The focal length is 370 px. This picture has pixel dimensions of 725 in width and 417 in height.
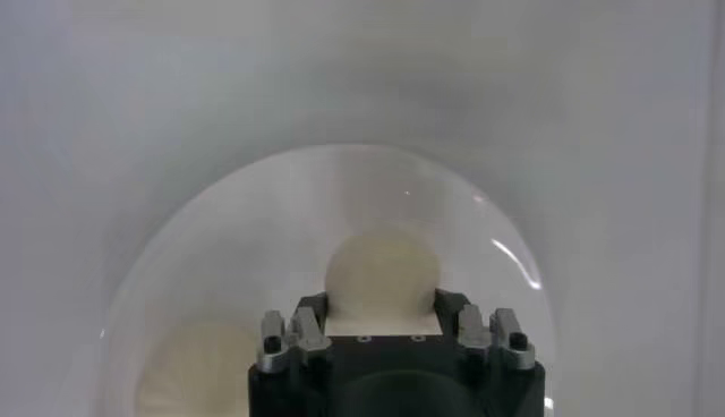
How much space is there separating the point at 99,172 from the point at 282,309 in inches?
5.56

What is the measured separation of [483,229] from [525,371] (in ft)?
0.431

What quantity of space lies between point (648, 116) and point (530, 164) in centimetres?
12.0

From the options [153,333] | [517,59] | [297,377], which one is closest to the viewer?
[297,377]

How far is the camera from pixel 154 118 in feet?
0.760

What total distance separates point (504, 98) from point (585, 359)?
0.220 meters

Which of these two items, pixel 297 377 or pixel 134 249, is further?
pixel 134 249

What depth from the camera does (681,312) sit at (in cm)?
32.2

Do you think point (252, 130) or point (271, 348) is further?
point (252, 130)

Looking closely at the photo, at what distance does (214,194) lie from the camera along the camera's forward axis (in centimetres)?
23.1

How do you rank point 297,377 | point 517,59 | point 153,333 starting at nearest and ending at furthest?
point 297,377 → point 153,333 → point 517,59

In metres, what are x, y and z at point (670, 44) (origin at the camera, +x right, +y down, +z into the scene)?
(0.257, -0.144, 0.312)

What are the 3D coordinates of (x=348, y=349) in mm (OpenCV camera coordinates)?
(-7, 56, 157)

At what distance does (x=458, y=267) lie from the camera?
0.881ft

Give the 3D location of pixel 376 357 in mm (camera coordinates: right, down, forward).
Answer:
(5, 57, 151)

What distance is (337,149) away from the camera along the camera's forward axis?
0.798 feet

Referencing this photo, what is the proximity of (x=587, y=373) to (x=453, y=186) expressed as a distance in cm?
19.7

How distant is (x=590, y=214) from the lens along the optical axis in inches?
11.79

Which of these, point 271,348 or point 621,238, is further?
point 621,238

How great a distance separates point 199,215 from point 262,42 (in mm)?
120

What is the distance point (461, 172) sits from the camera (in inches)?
10.78

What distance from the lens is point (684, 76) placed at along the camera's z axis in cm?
31.6

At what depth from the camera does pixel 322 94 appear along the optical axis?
25.3 cm
